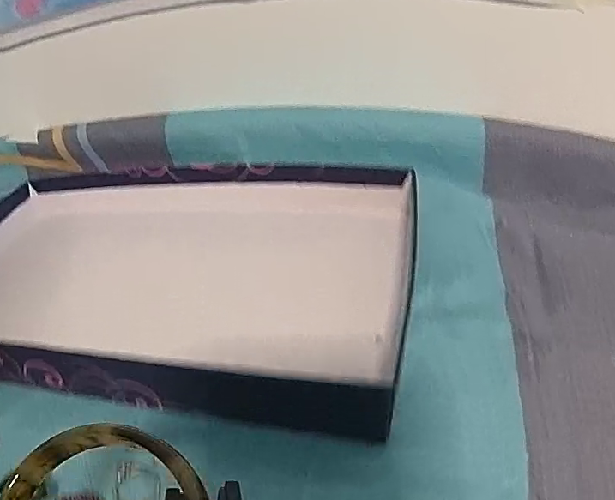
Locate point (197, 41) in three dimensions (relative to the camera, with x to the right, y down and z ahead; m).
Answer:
(-0.080, -0.175, 0.404)

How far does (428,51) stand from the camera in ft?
1.219

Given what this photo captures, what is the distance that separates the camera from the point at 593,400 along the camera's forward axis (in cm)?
20.0

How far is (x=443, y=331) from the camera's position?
0.243 metres

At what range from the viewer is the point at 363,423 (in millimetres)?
184

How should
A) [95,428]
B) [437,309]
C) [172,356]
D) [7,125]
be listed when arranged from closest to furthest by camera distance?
[95,428] → [172,356] → [437,309] → [7,125]

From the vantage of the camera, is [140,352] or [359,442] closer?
[359,442]

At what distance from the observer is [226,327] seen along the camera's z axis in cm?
25.2

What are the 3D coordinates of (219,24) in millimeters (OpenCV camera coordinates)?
(-61, -184, 394)

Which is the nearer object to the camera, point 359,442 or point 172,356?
point 359,442

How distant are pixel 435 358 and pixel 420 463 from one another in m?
0.058

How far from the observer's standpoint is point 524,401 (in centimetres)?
20.3

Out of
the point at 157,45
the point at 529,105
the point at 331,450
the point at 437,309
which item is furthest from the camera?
the point at 157,45

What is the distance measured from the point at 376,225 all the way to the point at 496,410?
15.2cm

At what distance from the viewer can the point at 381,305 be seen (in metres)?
0.261

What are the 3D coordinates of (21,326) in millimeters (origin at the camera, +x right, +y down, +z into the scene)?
(-162, 39, 266)

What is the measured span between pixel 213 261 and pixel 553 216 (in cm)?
23.1

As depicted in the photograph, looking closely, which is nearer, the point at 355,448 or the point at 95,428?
the point at 95,428

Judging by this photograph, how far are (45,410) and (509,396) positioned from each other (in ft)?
0.686

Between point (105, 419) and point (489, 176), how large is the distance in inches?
12.46

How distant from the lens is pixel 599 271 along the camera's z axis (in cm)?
27.8

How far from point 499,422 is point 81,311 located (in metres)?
0.222

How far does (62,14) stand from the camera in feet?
1.331
